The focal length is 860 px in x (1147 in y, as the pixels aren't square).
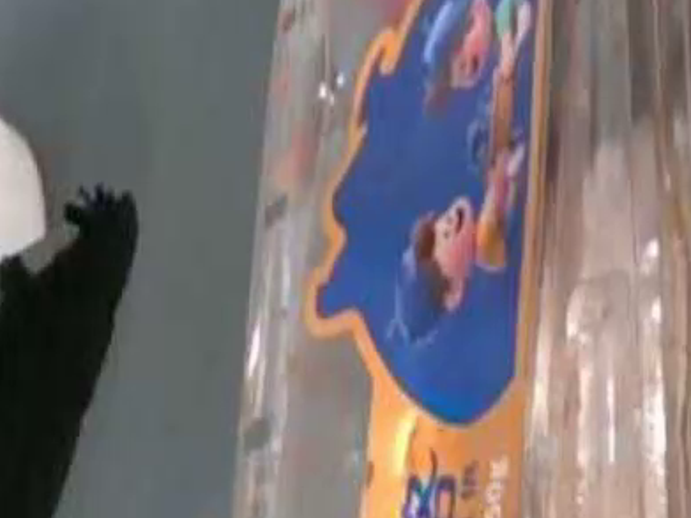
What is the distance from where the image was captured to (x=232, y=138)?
25.4cm

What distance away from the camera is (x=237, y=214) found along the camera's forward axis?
0.802 ft

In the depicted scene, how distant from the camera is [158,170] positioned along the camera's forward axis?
10.99 inches

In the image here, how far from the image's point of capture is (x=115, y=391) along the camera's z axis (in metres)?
0.27

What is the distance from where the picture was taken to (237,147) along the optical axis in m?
0.25

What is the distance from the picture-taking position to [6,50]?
0.41m

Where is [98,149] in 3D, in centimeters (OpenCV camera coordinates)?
(-8.7, -3.0, 31.3)

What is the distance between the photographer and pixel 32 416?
3.78 inches

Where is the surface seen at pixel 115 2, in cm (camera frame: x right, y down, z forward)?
(-8.5, -7.3, 33.0)

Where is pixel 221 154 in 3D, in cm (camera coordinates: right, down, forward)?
(-3.5, -2.4, 25.7)

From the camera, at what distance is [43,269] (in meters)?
0.10

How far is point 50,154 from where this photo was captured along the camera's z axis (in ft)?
1.12
